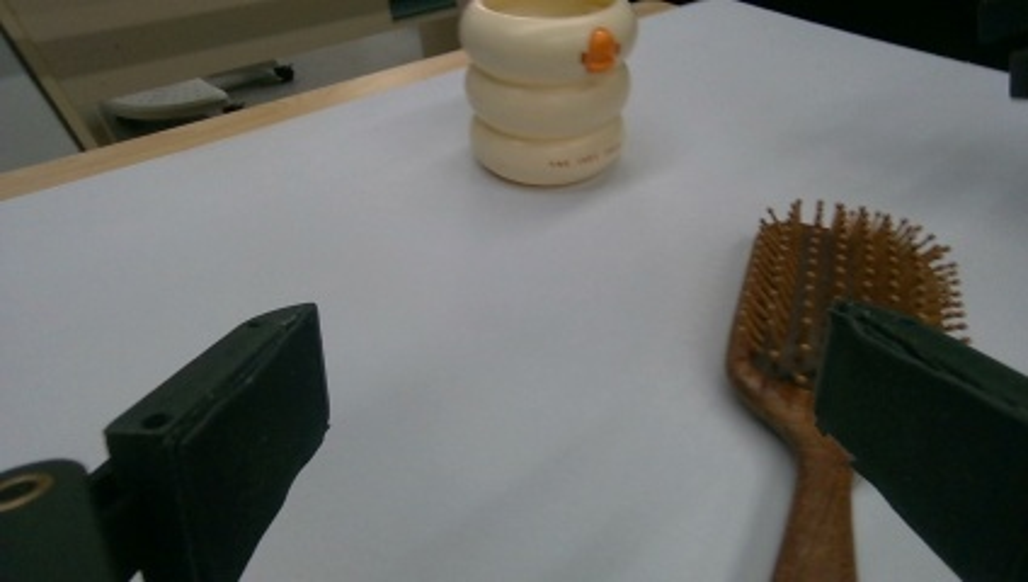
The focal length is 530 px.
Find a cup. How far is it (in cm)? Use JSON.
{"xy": [546, 47], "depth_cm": 27.3}
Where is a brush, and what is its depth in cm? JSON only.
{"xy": [859, 255], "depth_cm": 24.4}
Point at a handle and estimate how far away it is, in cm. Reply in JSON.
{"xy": [815, 551], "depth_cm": 16.2}
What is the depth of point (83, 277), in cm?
28.6
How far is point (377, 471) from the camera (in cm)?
20.0
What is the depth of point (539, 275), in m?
0.277
